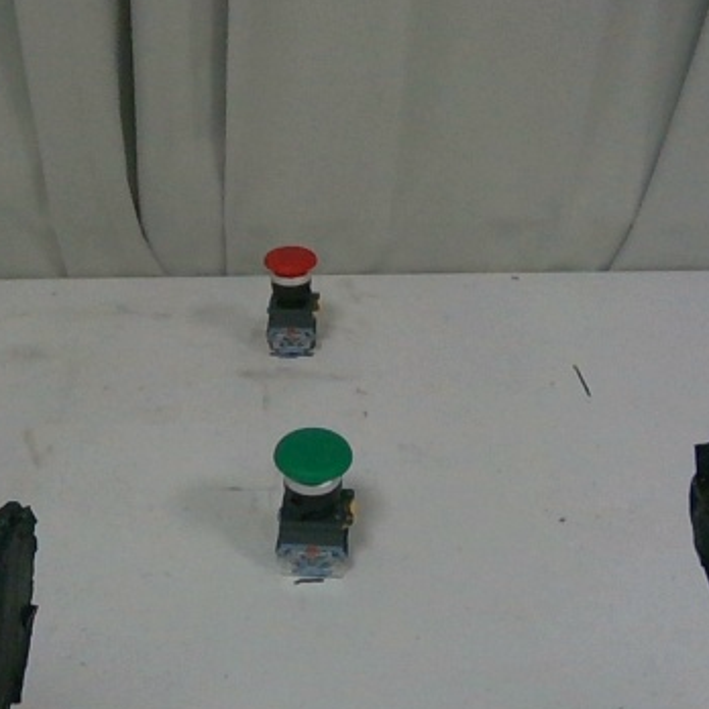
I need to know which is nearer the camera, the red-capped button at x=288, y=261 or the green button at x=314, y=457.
green button
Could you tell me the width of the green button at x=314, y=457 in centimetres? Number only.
3.7
